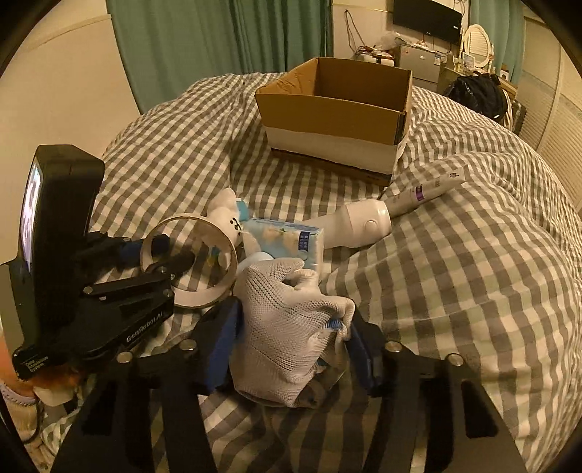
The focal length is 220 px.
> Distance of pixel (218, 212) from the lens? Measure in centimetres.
19.7 cm.
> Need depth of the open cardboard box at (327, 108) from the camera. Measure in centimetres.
20.5 cm.
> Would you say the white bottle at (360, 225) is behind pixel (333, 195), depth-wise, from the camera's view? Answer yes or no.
No.
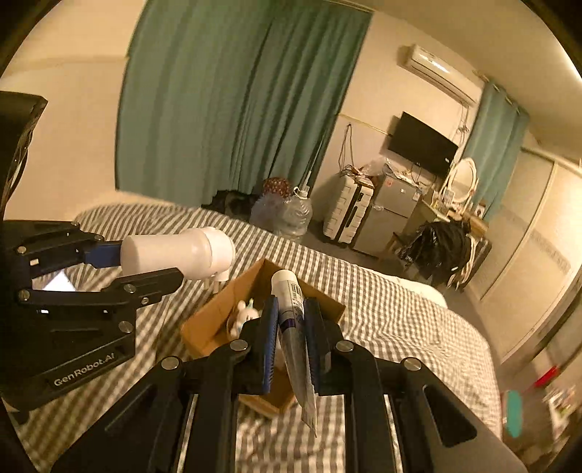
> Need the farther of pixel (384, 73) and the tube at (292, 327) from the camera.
Pixel (384, 73).
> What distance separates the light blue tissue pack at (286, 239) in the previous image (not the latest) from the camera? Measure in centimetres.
18.0 cm.
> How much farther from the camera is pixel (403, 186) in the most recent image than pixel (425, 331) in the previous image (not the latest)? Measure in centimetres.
163.0 cm.
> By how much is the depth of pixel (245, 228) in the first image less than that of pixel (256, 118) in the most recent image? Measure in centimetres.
174.8 cm.
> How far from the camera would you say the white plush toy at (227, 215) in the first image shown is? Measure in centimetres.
19.8 cm.
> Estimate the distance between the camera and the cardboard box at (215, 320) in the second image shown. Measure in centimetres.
34.9 cm.
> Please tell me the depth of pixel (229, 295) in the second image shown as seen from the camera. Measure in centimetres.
36.0 cm.
